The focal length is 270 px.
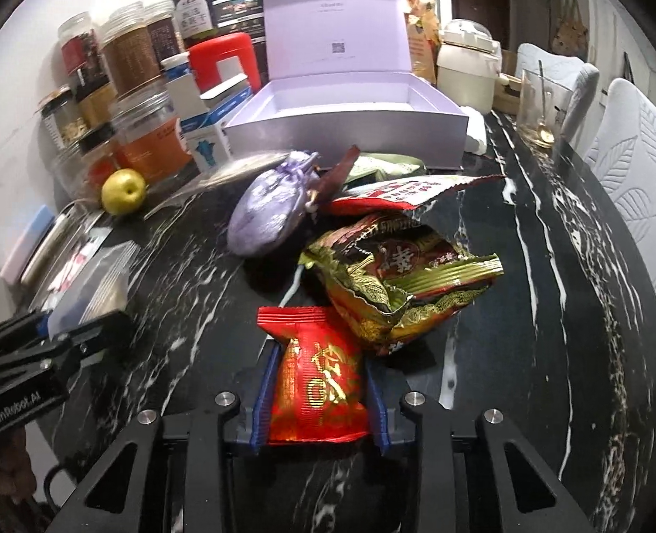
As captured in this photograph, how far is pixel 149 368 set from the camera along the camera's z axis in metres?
0.127

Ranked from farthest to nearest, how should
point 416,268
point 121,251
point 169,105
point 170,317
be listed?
point 169,105 → point 170,317 → point 121,251 → point 416,268

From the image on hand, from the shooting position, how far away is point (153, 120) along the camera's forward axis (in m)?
0.203

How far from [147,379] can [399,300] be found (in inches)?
5.73

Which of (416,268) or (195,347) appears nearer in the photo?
(416,268)

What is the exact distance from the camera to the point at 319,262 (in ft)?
0.390

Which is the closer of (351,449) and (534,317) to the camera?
(351,449)

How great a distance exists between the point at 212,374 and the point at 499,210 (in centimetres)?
23.8

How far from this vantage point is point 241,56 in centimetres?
25.9

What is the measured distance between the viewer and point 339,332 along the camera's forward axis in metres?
0.106

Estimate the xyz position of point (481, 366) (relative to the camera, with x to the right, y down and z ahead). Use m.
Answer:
(0.079, 0.050, 0.114)

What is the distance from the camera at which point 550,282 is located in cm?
13.9

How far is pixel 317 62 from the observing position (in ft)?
1.058

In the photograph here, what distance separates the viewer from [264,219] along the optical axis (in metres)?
0.137

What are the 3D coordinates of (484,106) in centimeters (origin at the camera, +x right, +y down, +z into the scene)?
(24.1, -24.8, 30.7)

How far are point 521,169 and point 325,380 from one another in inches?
11.89

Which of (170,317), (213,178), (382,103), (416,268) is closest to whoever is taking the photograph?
(416,268)

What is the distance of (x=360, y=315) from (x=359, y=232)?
0.035m

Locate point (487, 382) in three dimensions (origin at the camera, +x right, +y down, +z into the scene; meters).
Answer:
(0.081, 0.057, 0.108)

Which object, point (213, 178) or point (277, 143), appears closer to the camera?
point (213, 178)

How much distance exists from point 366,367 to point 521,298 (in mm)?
116

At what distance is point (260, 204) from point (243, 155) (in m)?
0.116

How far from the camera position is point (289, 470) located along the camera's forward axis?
0.093 meters
